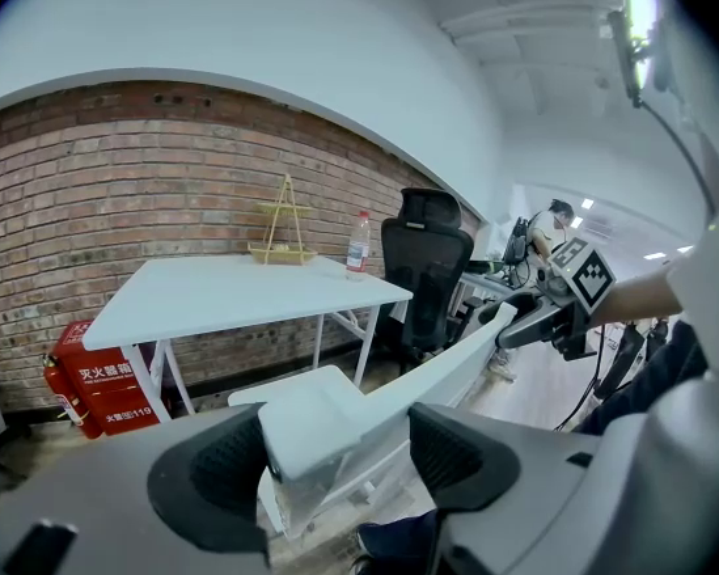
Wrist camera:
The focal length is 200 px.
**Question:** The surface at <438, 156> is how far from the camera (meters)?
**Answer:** 1.287m

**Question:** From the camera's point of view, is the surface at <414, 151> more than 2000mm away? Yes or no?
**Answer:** No

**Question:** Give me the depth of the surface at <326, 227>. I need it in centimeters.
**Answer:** 103.8cm

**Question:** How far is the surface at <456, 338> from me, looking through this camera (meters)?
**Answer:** 1.134m

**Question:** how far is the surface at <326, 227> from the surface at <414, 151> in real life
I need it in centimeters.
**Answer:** 74.3cm

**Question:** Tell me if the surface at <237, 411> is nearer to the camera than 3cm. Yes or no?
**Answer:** No

